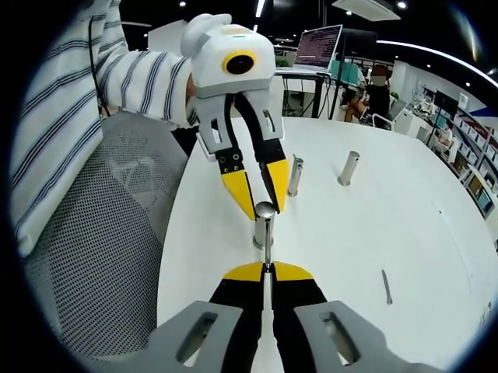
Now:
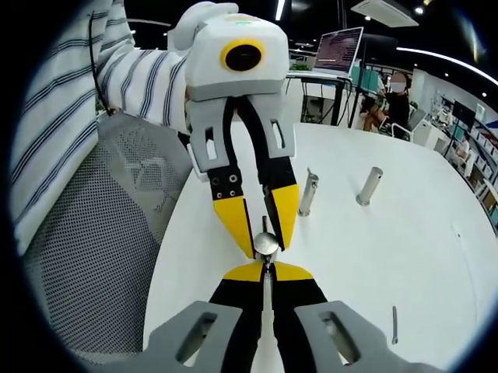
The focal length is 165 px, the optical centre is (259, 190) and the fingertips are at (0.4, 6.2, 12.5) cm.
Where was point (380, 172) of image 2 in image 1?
[357, 155]
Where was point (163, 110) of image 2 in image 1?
[164, 106]
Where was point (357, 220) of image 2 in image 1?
[339, 197]
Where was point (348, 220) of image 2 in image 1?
[331, 197]
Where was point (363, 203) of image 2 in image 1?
[344, 183]
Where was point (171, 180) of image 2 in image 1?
[166, 177]
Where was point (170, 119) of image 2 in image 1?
[171, 113]
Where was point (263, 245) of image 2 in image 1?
[262, 211]
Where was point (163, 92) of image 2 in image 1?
[163, 90]
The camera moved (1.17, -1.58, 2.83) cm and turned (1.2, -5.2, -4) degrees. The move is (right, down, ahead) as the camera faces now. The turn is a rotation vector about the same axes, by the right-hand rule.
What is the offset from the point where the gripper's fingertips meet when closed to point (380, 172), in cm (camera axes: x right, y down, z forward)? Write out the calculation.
Same point in image 1: (357, 155)
Lens distortion: too large to triangulate
Estimated depth ≈ 18.9 cm
Right of the camera ≈ 17.3 cm
Down from the camera ≈ -2.6 cm
From the fingertips = (right, down, depth) - fingertips = (17.3, -2.6, 18.9) - (0.4, 6.2, 12.5) = (16.9, -8.8, 6.4) cm
Between the fingers? no
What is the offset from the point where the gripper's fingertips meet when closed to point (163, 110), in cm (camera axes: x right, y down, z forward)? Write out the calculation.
Same point in image 1: (164, 106)
Lens distortion: large, but it has little effect on this depth
With the camera's turn undone = (164, 106) rotated by (-1.2, 5.2, 4) degrees = (189, 108)
Disparity in x = 189 - 163 = 26 px
Pixels from centre = 189 - 259 = -70 px
Depth = (focal length * move right - pixels from centre * move ahead) / disparity = (165 * 1.17 - (-70) * 2.83) / 26 = (193.05 - (-198.1)) / 26 = 391.15 / 26 = 15.0 cm
Right of the camera ≈ -11.1 cm
Down from the camera ≈ -9.2 cm
From the fingertips = (right, down, depth) - fingertips = (-11.1, -9.2, 15.0) - (0.4, 6.2, 12.5) = (-11.5, -15.4, 2.5) cm
Between the fingers? no
